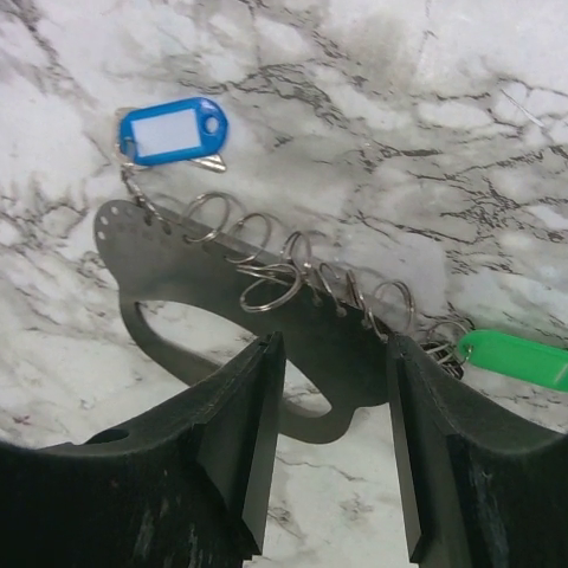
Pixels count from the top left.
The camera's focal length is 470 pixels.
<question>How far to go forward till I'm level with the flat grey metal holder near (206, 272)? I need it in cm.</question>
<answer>4.9 cm</answer>
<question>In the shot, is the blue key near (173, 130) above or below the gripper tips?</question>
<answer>Above</answer>
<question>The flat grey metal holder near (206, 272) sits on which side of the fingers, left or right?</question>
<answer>Left</answer>
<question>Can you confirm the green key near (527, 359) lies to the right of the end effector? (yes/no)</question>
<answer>Yes</answer>
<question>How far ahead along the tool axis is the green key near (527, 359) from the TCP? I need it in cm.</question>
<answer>0.7 cm</answer>
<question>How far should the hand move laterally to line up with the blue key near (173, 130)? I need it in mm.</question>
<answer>65 mm to the left</answer>
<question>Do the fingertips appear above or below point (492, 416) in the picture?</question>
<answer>Above</answer>
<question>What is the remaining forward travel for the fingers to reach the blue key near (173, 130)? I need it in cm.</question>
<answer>8.5 cm</answer>
